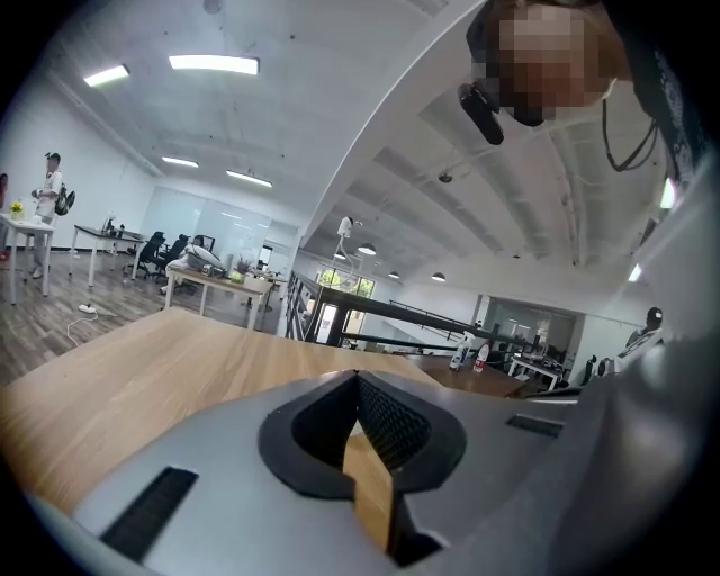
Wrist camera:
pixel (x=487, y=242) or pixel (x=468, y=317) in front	Pixel (x=487, y=242).
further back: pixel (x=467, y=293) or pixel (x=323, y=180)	Pixel (x=467, y=293).
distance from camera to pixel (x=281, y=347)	61 cm.
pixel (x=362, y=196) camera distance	425 cm.
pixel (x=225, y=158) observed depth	330 cm.
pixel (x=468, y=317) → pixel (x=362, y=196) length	528 cm.
